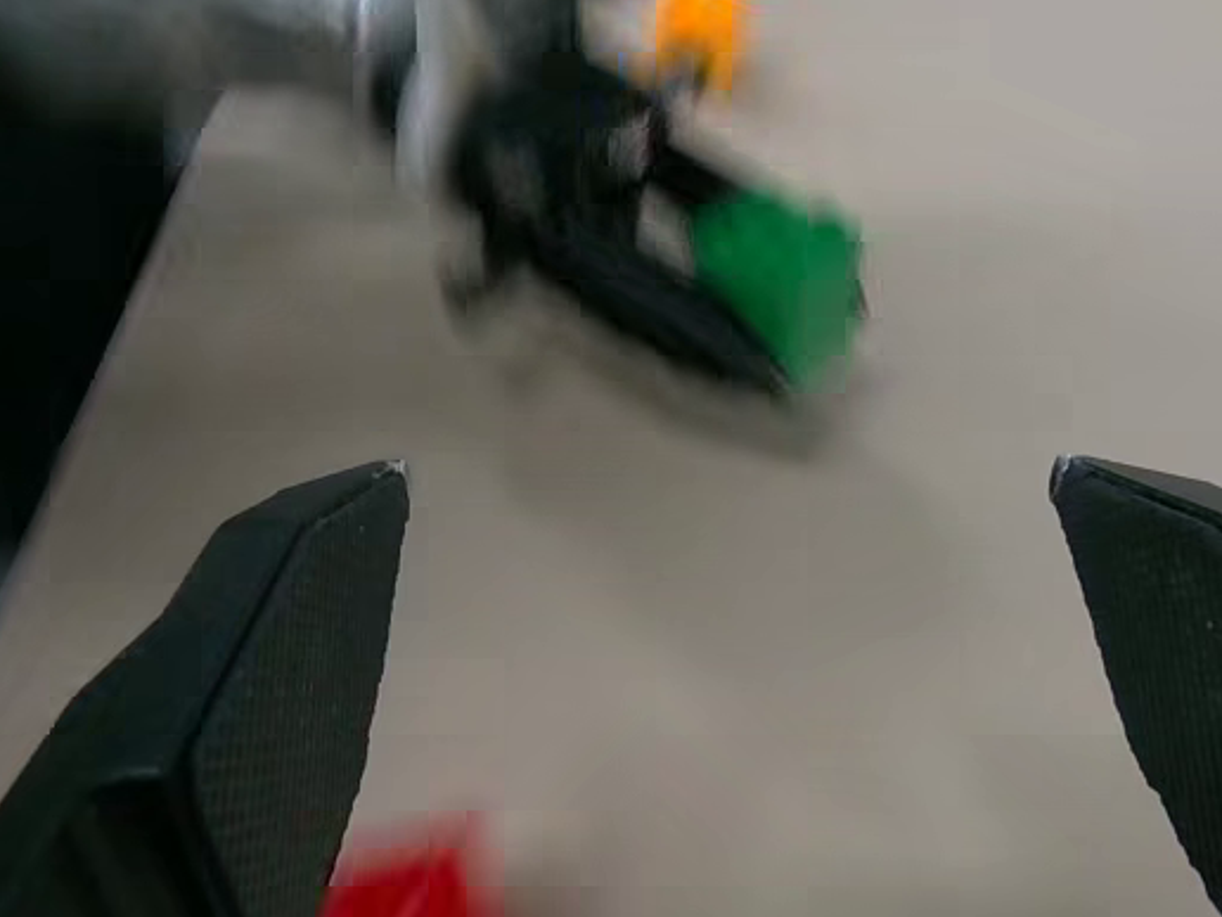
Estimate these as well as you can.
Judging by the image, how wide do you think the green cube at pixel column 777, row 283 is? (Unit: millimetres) 35 millimetres wide.
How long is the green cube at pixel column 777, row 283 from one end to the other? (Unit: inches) 2 inches end to end.
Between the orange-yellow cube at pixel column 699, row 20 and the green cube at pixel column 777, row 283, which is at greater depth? Looks like the orange-yellow cube.
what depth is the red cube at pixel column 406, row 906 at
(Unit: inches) That's 5 inches.
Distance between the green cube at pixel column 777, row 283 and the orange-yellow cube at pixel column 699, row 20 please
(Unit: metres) Looks like 0.20 metres.
